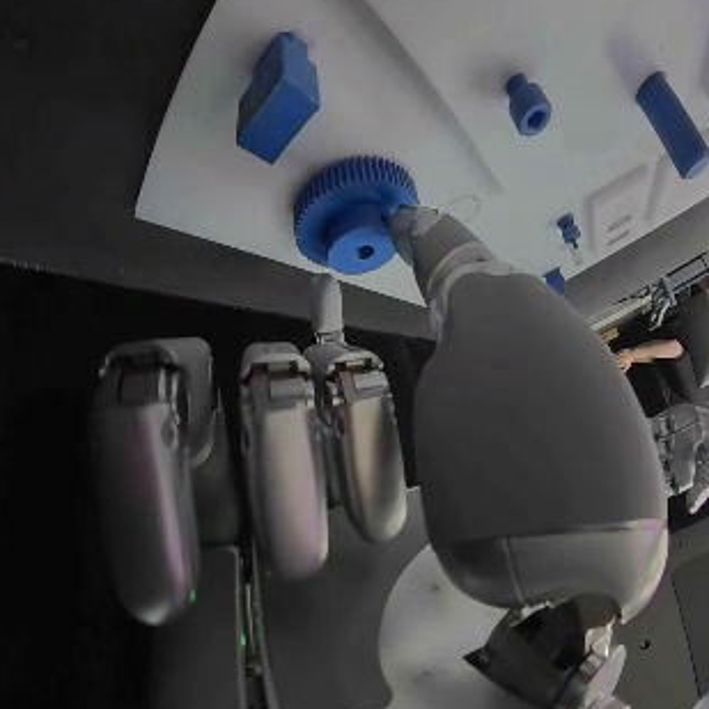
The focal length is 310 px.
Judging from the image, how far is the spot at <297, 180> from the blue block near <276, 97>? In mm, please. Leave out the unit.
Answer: 58
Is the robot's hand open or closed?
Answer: It looks partly open, with the thumb stretched out and the fingers bent.
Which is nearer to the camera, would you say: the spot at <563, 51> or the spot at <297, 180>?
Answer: spot at <563, 51>
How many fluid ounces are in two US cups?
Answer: 16 fluid ounces
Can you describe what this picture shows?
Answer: A grey robotic hand reaches toward a blue gear on a white surface, with other blue parts lying around it and a person's arm partly visible at the right.
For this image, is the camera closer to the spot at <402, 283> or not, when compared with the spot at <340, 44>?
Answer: No.
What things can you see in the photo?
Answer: A robotic hand, a blue gear, a blue block, a blue cylinder, other small blue parts, a white surface and part of a person's arm.
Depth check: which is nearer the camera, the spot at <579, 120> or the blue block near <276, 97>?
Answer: blue block near <276, 97>
